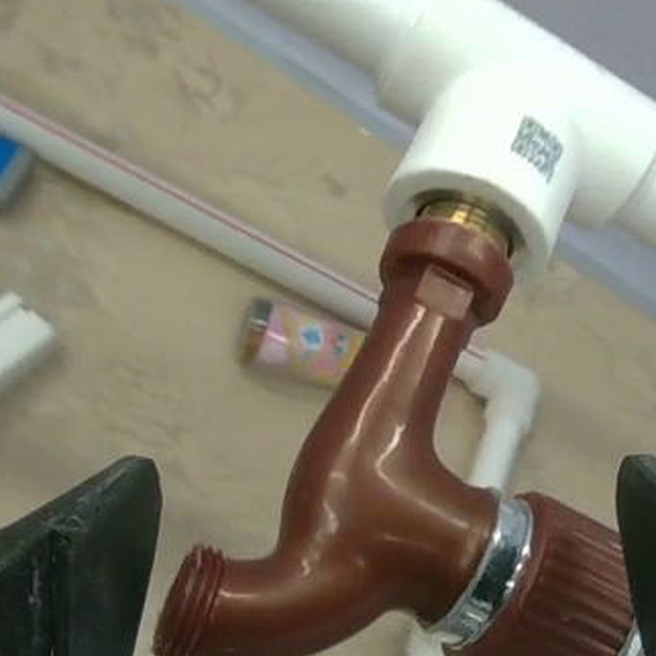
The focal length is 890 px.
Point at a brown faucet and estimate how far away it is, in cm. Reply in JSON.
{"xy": [396, 542], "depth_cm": 15.4}
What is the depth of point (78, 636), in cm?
11.2
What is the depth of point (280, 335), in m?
0.548
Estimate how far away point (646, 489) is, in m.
0.133
